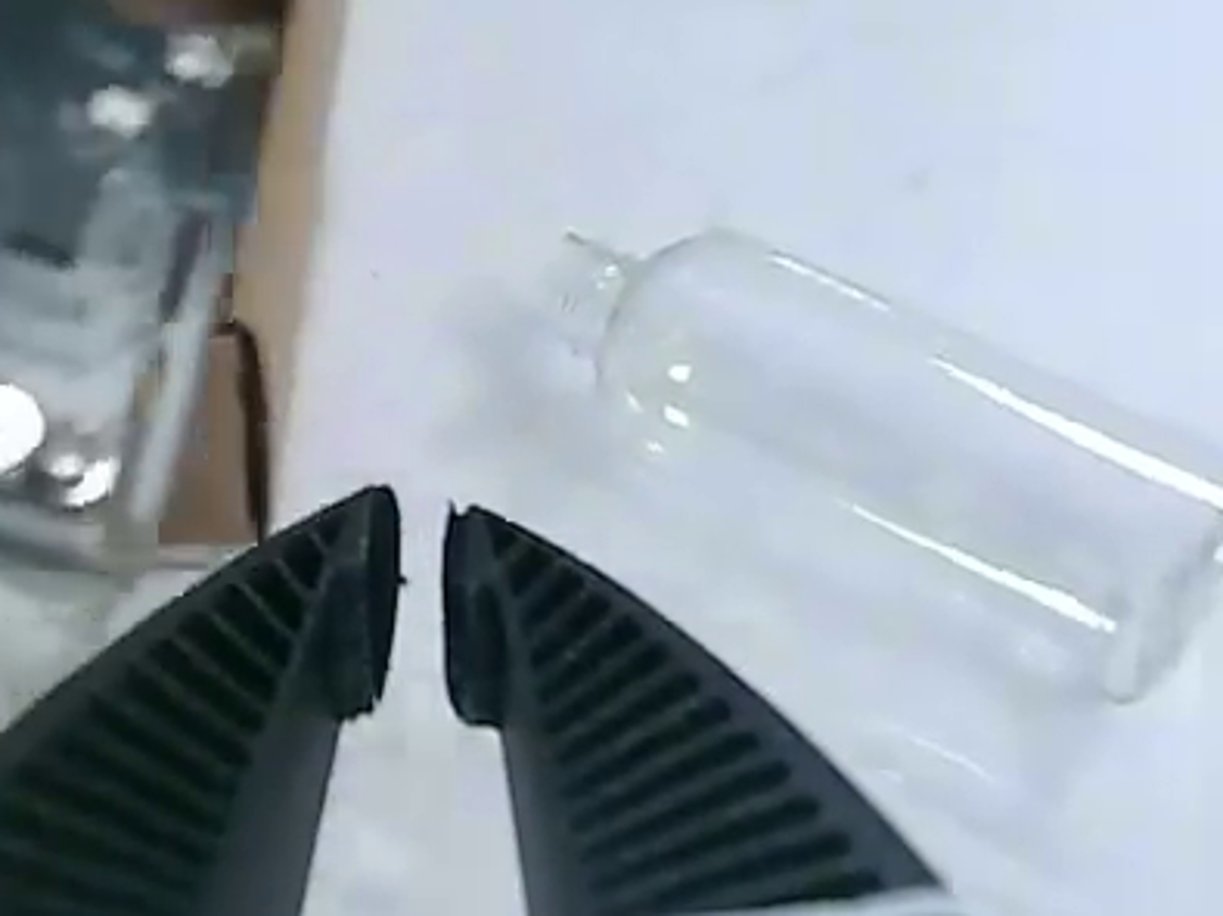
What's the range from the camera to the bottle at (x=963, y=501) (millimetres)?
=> 289 mm, roughly.
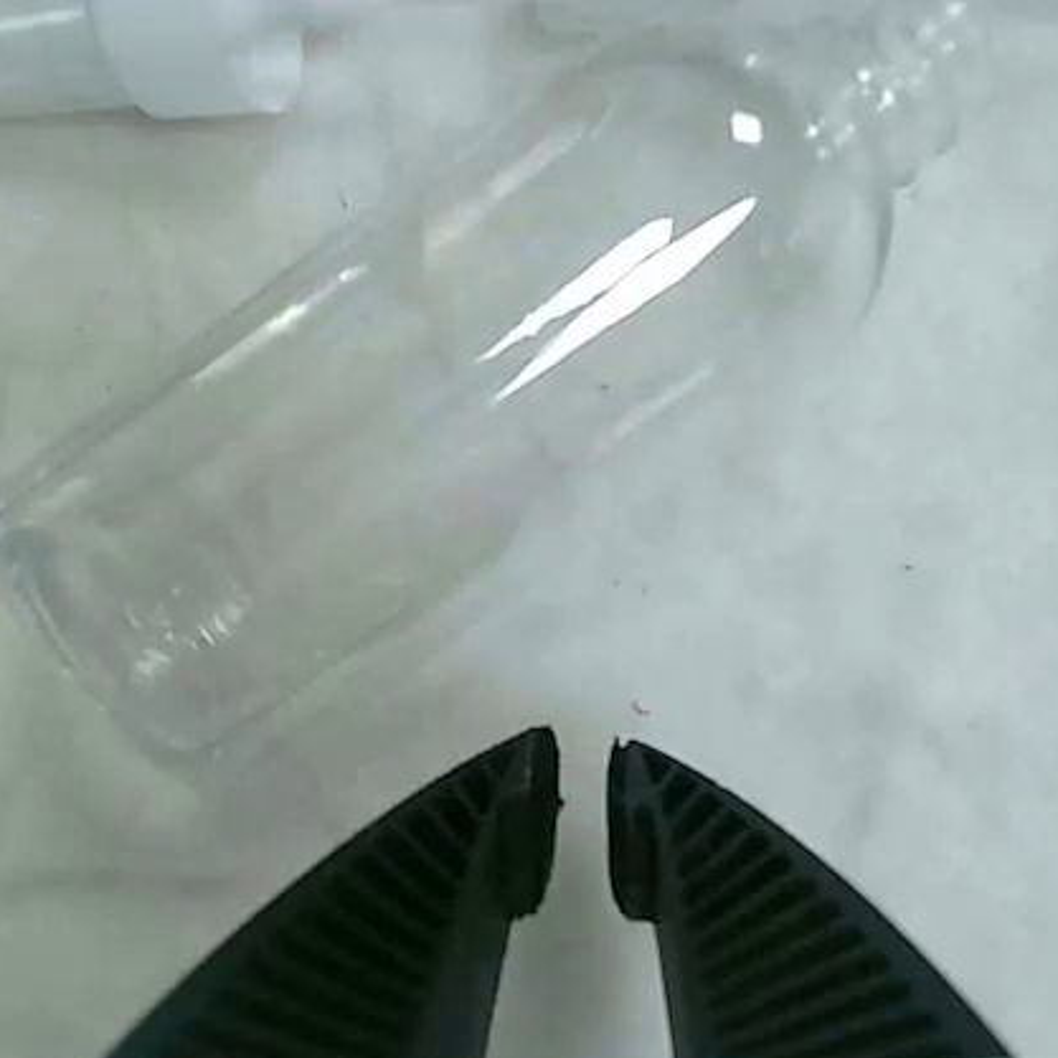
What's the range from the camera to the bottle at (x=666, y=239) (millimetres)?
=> 192 mm, roughly.
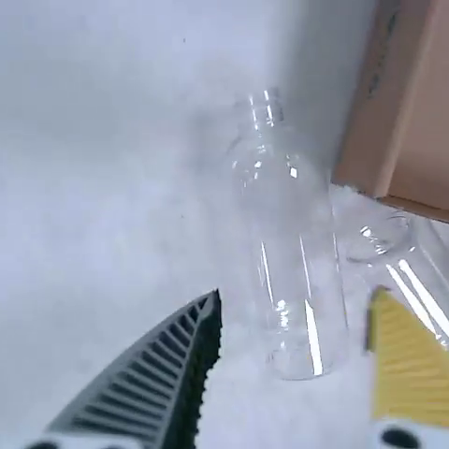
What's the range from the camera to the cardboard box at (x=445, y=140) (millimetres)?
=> 189 mm, roughly.
